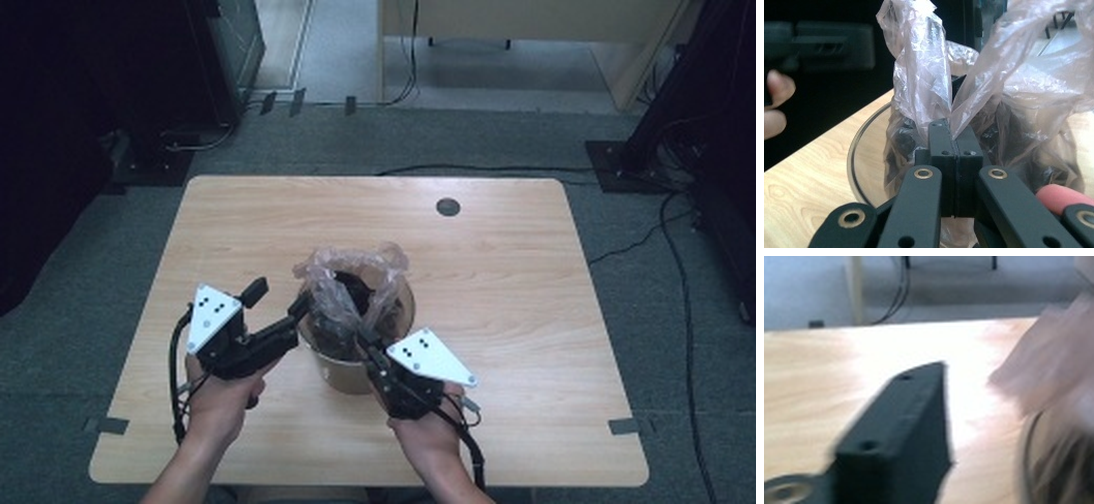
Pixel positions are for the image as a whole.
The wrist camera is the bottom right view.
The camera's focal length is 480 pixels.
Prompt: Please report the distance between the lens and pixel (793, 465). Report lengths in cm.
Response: Roughly 37.4 cm from the viewpoint.

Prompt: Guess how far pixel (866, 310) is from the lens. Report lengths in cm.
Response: Depth: 193.2 cm.

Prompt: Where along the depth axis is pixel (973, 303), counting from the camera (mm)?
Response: Roughly 2033 mm.

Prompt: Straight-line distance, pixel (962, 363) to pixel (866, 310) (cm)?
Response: They're about 148.6 cm apart.

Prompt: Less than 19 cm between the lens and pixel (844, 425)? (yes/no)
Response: no

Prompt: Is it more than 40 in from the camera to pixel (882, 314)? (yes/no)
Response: yes

